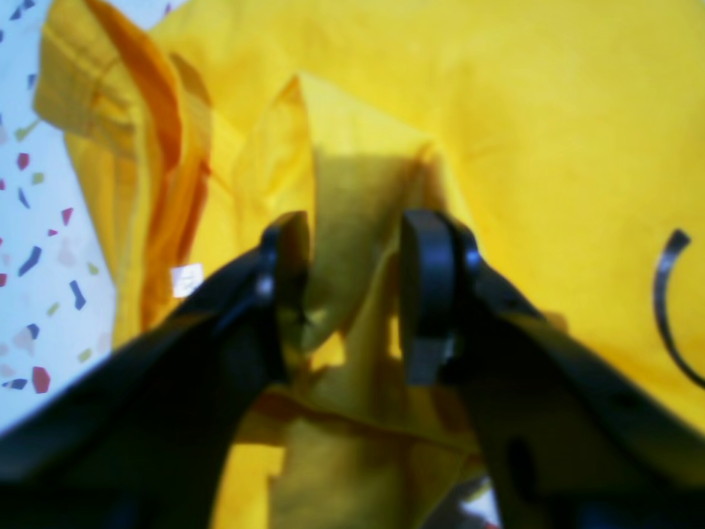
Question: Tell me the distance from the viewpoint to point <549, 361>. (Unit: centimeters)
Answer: 7 centimeters.

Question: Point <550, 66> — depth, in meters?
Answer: 0.13 meters.

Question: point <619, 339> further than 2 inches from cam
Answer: Yes.

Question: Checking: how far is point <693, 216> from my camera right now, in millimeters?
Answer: 118 millimeters.

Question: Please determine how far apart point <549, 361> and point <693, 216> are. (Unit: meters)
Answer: 0.09 meters.

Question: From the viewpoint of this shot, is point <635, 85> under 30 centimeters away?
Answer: Yes.

